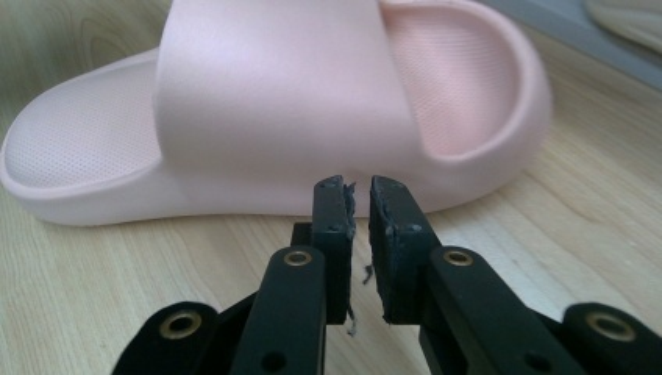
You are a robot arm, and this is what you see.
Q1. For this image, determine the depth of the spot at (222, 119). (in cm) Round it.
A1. 12cm

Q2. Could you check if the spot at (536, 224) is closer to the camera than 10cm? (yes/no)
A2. no

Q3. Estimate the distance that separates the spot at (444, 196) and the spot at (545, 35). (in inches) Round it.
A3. 4in

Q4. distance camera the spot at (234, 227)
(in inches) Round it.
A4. 6in

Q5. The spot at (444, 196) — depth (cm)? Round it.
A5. 13cm

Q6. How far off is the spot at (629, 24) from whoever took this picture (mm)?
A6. 132mm

